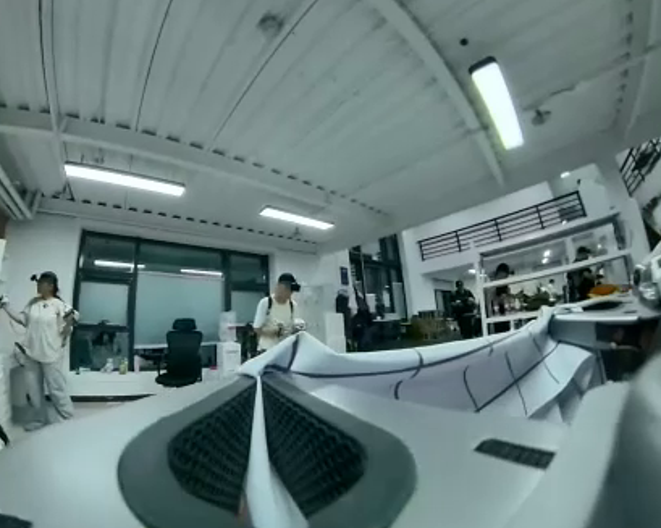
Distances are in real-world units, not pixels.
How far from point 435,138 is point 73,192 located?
4.459m

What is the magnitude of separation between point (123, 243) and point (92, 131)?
7.629ft

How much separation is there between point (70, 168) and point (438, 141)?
362.1 centimetres

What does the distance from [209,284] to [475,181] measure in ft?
15.161

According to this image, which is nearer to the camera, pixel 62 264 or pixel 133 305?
pixel 62 264

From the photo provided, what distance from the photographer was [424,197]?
3847 mm

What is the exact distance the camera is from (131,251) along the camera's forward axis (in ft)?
9.860

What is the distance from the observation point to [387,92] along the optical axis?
179.7cm

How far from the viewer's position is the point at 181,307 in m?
3.478

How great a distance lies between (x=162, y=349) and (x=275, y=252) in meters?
2.801

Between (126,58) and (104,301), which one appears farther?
(104,301)

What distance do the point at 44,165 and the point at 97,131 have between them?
114.3 cm

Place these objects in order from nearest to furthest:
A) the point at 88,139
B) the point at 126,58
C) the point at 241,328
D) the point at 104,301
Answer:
1. the point at 126,58
2. the point at 88,139
3. the point at 104,301
4. the point at 241,328

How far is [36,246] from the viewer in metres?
1.710

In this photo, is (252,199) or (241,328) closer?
(252,199)

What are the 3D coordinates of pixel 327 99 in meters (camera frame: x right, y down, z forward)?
(0.039, -1.326, 1.777)

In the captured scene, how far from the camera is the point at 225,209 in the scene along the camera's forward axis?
333.6 cm

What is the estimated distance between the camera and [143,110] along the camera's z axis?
53.24 inches

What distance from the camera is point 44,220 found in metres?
1.826

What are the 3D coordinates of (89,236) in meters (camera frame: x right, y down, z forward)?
(-3.604, -0.430, 2.505)

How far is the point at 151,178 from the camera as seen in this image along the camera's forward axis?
5.740 feet

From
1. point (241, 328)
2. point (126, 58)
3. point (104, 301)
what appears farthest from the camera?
point (241, 328)

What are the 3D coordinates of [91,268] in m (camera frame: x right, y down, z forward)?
(-3.497, 0.091, 2.475)
